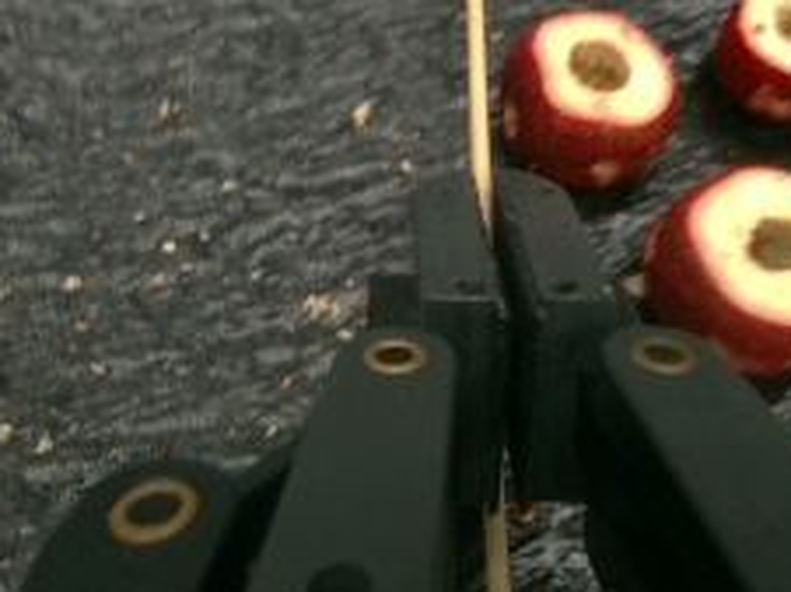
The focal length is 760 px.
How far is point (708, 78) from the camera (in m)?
0.152
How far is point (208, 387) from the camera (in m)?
0.110
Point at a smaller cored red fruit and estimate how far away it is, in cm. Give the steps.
Position in the image: (589, 89)
Edges: (502, 99), (677, 99)
Apparent span = 677 − 502 = 175 px
True span ≈ 2.9 cm
Distance from the camera = focal length × true span ÷ apparent span = 760 × 2.9 ÷ 175 = 12.6 cm
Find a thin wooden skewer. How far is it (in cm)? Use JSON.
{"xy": [495, 523], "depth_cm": 8.8}
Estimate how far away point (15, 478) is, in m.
0.095
